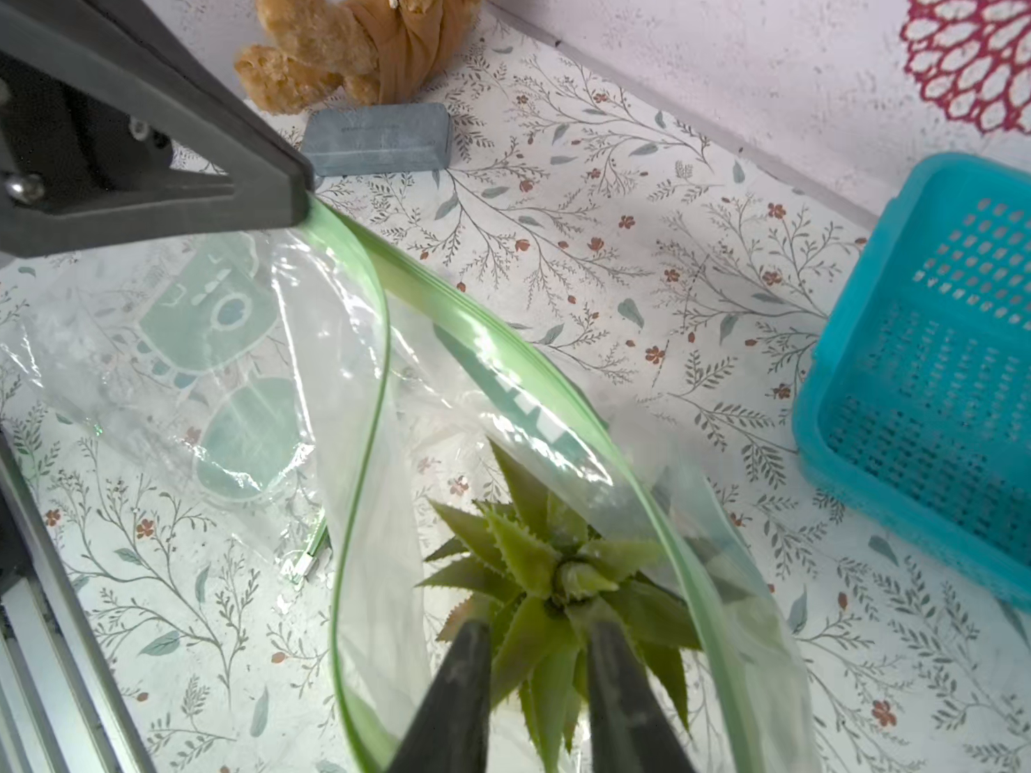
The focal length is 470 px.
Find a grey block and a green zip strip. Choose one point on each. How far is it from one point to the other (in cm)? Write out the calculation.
Grey block: pixel (379, 139), depth: about 51.4 cm
Green zip strip: pixel (458, 310), depth: about 14.1 cm
Gap across the image: about 27.6 cm
Depth gap = 51.4 - 14.1 = 37.3 cm
Straight-line distance = sqrt(gap across the image^2 + depth gap^2) = sqrt(27.6^2 + 37.3^2) = 46.4 cm
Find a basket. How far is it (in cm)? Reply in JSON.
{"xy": [1016, 350], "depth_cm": 38.8}
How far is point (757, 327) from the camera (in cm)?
42.3
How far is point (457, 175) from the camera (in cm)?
52.9
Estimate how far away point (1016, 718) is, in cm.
30.0
